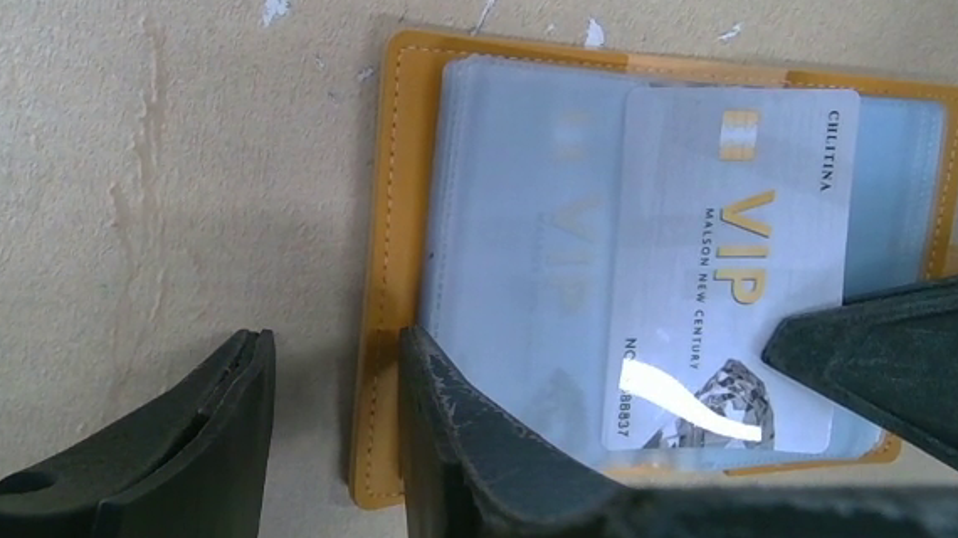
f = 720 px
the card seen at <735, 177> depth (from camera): 16.2cm
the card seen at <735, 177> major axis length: 8.4cm
